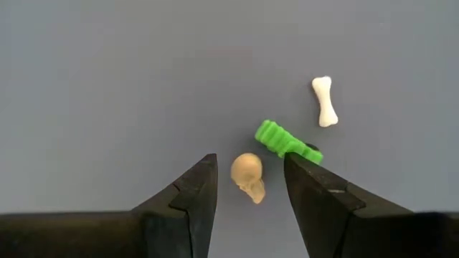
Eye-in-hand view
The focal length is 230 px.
Scanning the photo from left to right, which object comes up first: the white bone or the cream skull?
[A] the cream skull
[B] the white bone

A

Suppose a robot labels objects in order along a horizontal pass, and the cream skull gets a later label than the white bone. Did it start at the left or right?
[A] right
[B] left

A

If objects in the photo were listed from top to bottom, which of the cream skull or the white bone would come earlier?
[A] the cream skull
[B] the white bone

B

